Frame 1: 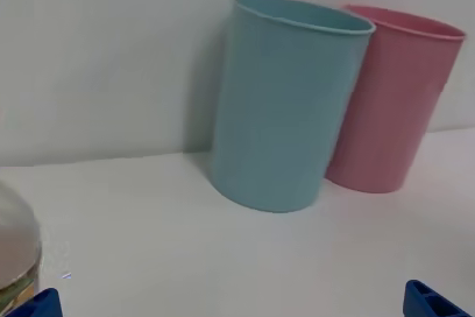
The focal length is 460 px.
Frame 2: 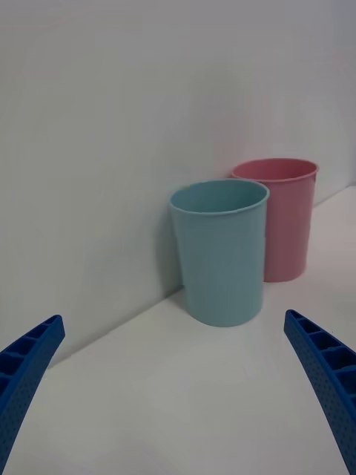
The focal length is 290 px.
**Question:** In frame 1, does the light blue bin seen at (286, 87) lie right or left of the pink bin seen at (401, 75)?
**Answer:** left

